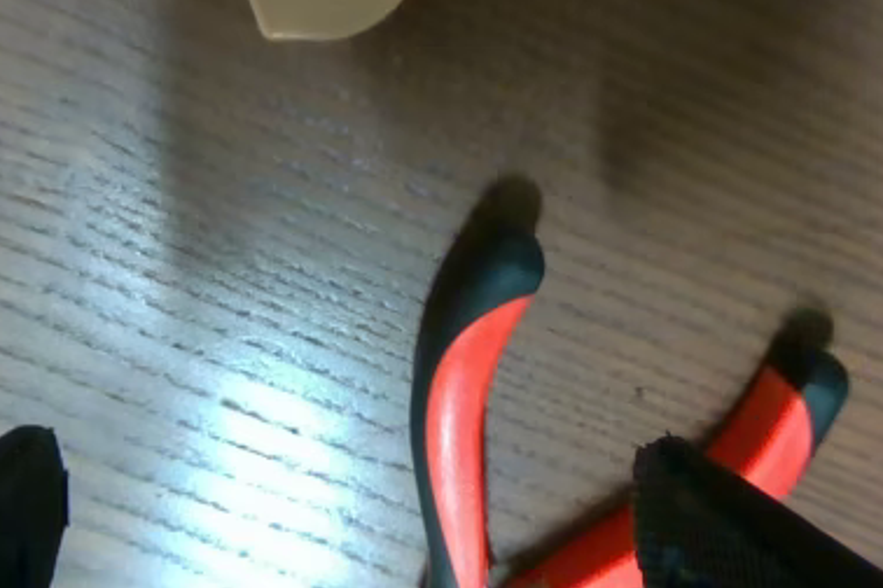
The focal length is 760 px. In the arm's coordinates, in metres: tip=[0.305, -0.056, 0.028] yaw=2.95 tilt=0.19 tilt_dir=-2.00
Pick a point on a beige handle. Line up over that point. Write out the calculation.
Beige handle: at (314, 3)
Spot straight below the gripper: (338, 332)
Gap right in the picture ~ -0.004 m
Gap up in the picture ~ 0.057 m
Picture right, in the arm's axes = (cos(yaw), sin(yaw)) = (cos(2.95), sin(2.95)) = (-0.982, 0.190)
Picture up, in the arm's axes = (-sin(yaw), cos(yaw)) = (-0.190, -0.982)
Move = gap right * picture right + gap up * picture up = -0.004 * (-0.982, 0.190) + 0.057 * (-0.190, -0.982) = (-0.007, -0.057) m
Target = tip + move = (0.305, -0.056) + (-0.007, -0.057) = (0.298, -0.113) m
Length of the move = sqrt((-0.007)**2 + (-0.057)**2) = 0.057 m
Lined up to begin with (within 0.02 m)? 0.057 >= 0.02, so no
